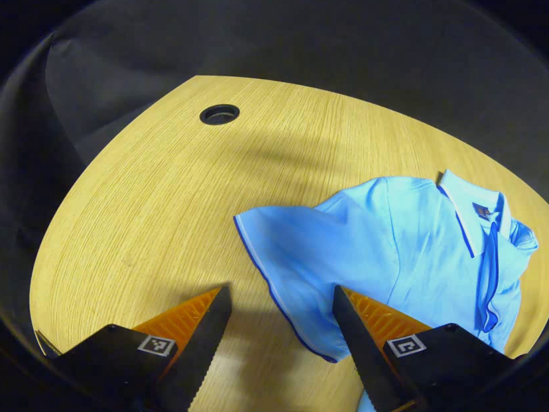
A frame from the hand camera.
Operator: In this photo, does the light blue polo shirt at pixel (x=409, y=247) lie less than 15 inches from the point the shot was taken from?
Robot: Yes.
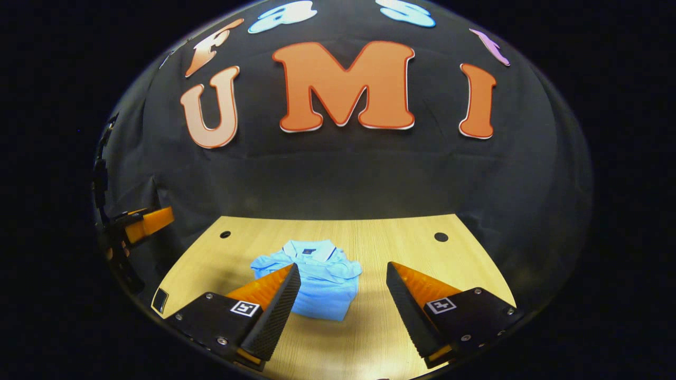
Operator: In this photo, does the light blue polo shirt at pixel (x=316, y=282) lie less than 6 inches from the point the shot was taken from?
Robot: No.
